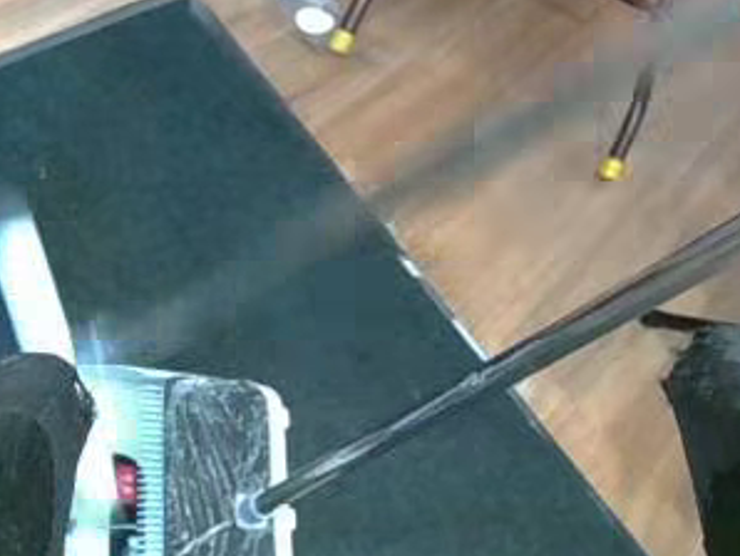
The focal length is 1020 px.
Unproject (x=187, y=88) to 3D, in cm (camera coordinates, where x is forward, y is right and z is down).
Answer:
(111.6, -20.6, -21.6)

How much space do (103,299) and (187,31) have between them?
1.204 feet

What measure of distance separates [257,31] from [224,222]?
28.6cm

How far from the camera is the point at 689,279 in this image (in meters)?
0.500

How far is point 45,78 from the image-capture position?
103.1cm

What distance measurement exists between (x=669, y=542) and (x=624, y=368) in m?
0.212

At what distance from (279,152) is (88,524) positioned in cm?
47.5

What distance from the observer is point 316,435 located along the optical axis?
1010 millimetres

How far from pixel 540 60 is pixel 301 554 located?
816 millimetres

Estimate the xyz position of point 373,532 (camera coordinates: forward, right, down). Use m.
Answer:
(1.002, 0.003, 0.247)

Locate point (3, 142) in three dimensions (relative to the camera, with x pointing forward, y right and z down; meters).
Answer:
(0.978, -0.364, -0.136)

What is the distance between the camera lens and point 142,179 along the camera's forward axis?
1.036 metres

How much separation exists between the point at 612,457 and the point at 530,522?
16.5cm

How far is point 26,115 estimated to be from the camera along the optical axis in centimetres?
100.1

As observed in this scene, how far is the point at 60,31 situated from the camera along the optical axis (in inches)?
42.38

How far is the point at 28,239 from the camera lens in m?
0.947

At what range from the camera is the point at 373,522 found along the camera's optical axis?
3.304ft

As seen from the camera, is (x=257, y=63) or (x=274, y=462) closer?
(x=274, y=462)

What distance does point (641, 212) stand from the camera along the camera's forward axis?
141.5 cm
